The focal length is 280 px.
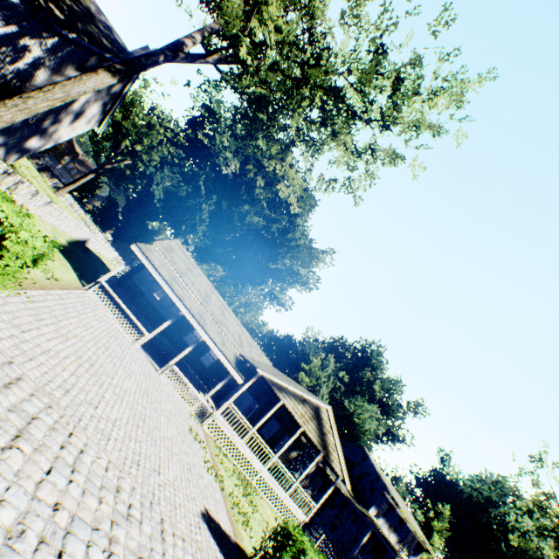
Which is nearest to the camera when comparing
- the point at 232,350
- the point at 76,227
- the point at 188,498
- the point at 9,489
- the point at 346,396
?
the point at 9,489

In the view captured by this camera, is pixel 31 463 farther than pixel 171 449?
No

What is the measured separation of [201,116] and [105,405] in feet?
142

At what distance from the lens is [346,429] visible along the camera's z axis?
175 ft

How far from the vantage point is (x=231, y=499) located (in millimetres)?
11656

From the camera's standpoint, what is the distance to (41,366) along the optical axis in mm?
6258

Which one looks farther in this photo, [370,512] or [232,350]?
[370,512]

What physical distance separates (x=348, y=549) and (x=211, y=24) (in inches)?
1708

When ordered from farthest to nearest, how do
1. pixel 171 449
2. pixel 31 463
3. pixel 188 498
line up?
pixel 171 449 → pixel 188 498 → pixel 31 463

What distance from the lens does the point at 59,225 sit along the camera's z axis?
19.9 metres

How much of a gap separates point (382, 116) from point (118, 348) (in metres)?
14.6

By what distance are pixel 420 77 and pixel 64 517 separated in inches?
740

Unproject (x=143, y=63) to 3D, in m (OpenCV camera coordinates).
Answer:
(-5.02, -7.99, 10.33)

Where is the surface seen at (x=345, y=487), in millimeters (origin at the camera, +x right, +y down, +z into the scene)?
(6695, 21148, 28375)

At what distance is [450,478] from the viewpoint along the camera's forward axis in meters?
71.8

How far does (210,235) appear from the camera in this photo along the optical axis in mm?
48594

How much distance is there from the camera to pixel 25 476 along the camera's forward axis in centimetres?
390

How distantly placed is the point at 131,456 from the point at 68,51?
71.0 feet

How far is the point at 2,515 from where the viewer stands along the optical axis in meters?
3.29

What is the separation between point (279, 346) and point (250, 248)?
21786mm

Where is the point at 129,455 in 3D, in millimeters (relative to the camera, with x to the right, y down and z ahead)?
(-3701, 4349, 6906)

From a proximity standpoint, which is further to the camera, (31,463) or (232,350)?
(232,350)

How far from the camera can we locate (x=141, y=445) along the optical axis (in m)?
7.89
